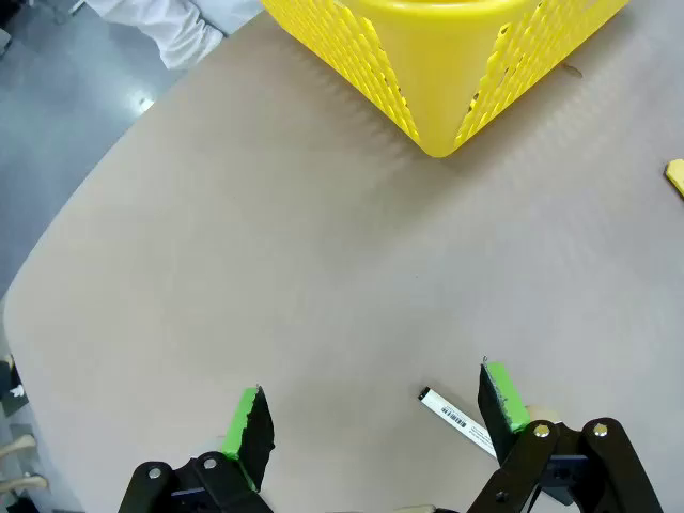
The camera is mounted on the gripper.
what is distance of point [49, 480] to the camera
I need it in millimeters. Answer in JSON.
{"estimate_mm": 1208}
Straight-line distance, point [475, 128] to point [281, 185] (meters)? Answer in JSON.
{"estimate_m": 0.137}
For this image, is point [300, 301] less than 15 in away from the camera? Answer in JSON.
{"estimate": true}
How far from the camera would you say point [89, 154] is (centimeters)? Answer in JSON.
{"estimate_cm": 151.8}
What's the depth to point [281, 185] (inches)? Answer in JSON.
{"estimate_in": 10.6}
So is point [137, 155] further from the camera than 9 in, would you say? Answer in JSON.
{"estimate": true}
